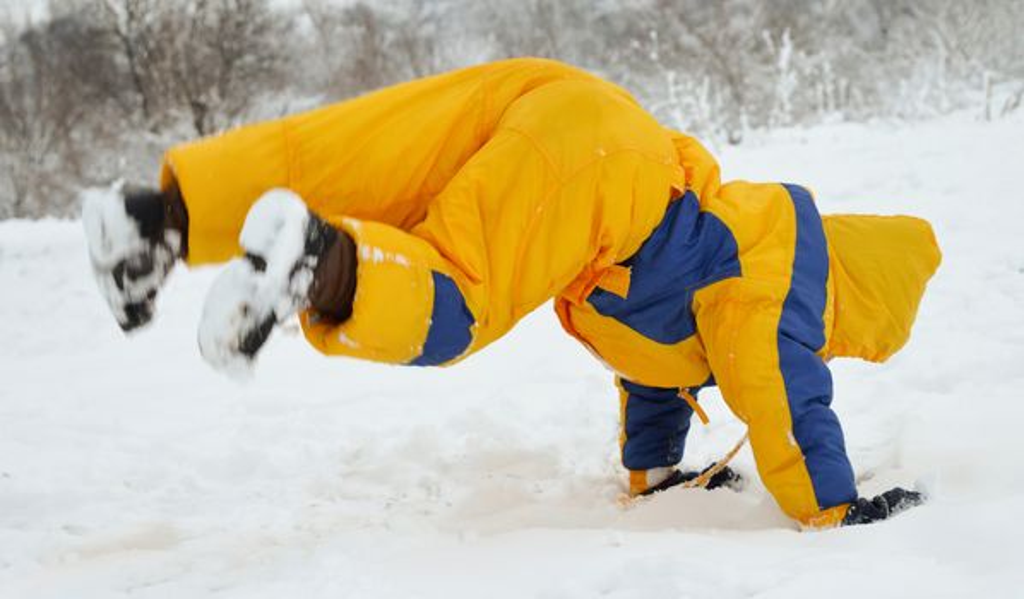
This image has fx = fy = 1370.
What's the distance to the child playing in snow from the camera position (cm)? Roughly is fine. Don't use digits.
One hundred eighty-six centimetres
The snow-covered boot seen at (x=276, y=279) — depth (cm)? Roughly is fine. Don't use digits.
One hundred sixty-three centimetres
